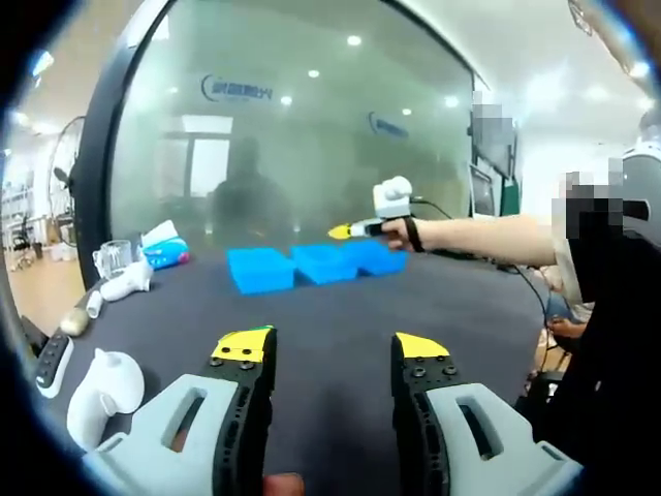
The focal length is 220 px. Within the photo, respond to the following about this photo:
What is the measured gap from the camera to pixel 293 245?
73.4 cm

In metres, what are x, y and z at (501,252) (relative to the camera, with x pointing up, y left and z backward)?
(-0.020, -0.277, -0.295)

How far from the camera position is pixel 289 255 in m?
0.715

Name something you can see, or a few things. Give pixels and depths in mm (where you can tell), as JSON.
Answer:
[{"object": "dark table", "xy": [341, 320], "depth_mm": 327}, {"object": "frosted glass wall", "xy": [300, 134]}]

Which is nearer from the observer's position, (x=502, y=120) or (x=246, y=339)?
(x=246, y=339)

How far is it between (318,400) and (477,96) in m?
1.037

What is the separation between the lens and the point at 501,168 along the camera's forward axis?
2.700ft

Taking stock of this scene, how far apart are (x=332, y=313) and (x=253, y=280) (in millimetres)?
156

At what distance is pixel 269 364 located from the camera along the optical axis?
0.083 metres

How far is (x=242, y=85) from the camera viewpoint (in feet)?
1.691

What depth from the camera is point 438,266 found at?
0.663m

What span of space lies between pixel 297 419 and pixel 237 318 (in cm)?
19.9

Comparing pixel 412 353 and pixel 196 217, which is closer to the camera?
pixel 412 353

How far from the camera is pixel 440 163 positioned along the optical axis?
1.086m

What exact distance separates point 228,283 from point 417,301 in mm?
394

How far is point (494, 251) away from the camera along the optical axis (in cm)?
30.7

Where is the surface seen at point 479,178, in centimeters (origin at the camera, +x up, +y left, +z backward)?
(29.2, -66.3, -83.8)

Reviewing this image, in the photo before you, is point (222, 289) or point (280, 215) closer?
point (222, 289)
